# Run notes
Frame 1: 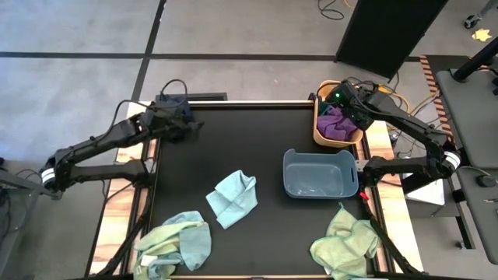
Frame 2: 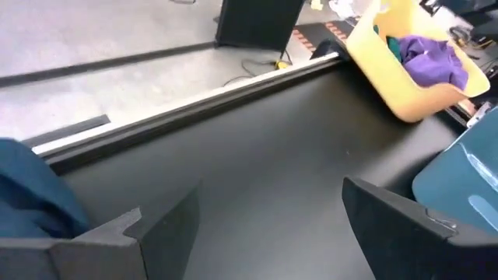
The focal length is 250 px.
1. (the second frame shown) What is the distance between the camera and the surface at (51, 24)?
1481 mm
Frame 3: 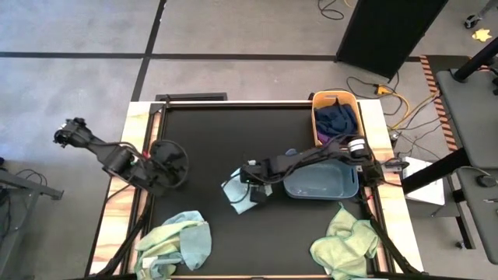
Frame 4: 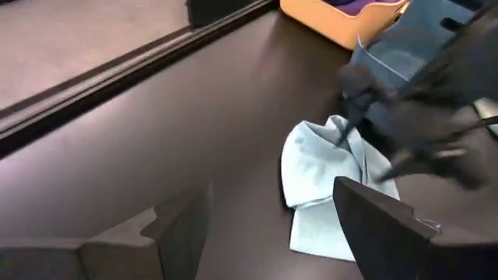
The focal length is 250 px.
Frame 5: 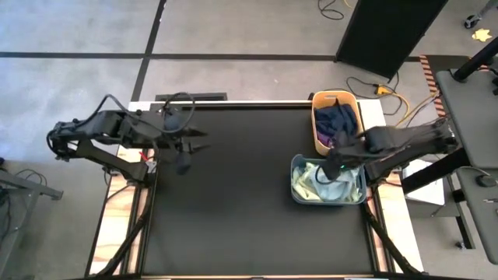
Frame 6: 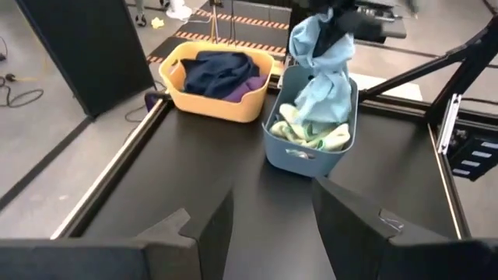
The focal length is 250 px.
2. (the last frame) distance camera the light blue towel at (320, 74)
471 mm
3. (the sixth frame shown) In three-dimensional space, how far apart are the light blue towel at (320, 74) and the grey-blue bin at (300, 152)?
151 mm
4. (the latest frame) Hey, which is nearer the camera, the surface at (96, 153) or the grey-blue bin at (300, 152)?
the grey-blue bin at (300, 152)
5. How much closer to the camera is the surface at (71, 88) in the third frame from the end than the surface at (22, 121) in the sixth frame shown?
294 mm
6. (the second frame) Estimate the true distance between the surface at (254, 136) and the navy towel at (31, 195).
278 mm
